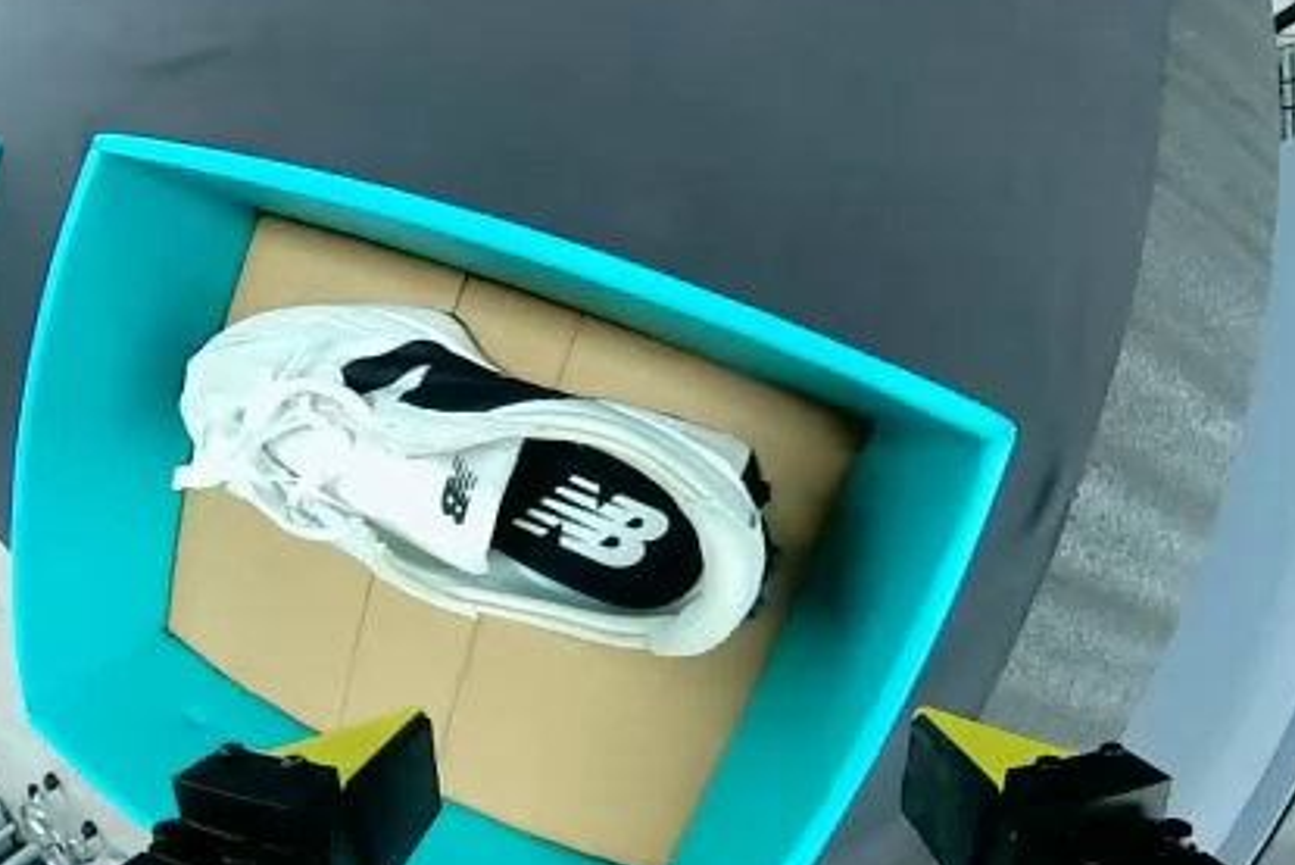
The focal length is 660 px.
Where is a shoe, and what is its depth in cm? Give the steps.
Pixel: (478, 488)
Edge pixels: (423, 597), (517, 379)
Apparent size = √((517 - 423)² + (597 - 379)²) = 237 px
Actual size ≈ 8.6 cm
Distance from the camera = focal length × actual size / apparent size = 660 × 8.6 / 237 = 23.9 cm
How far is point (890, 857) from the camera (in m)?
0.339
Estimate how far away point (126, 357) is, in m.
0.242
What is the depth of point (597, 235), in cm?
30.8
